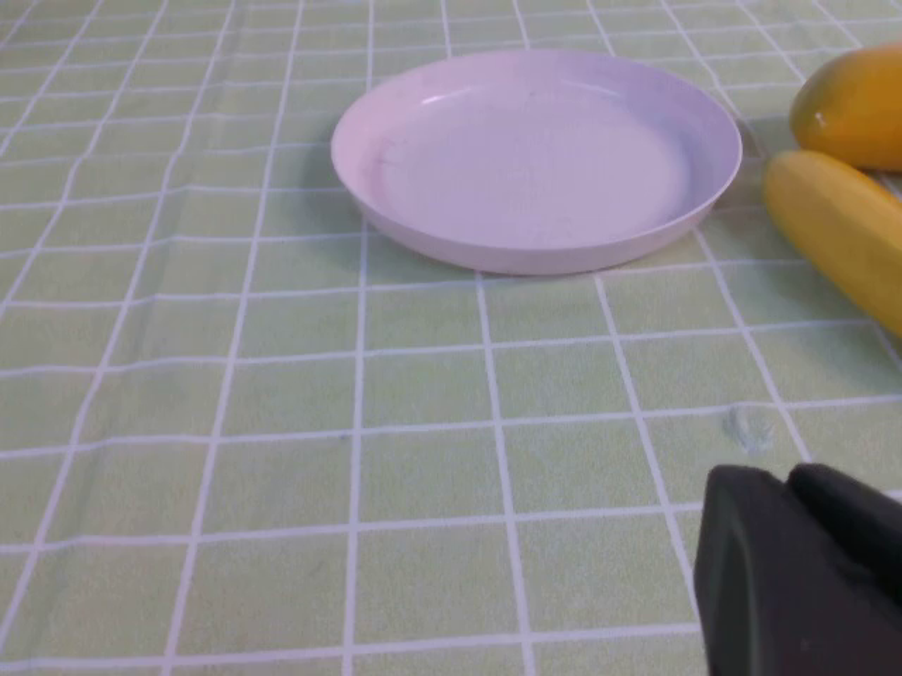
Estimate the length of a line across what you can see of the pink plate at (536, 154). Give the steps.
Real size ≈ 18.2 cm
Opposite edges: (331, 161), (740, 161)
Size in the image = 740 - 331 = 409 px
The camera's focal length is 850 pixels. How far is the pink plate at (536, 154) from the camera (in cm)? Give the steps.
Distance from the camera = focal length × real size / size in the image = 850 × 18.2 / 409 = 37.8 cm
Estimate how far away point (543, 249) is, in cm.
33.3
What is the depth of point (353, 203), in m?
0.400
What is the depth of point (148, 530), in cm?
26.5
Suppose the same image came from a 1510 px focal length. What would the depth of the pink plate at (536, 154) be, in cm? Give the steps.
Distance from the camera = focal length × real size / size in the image = 1510 × 18.2 / 409 = 67.2 cm
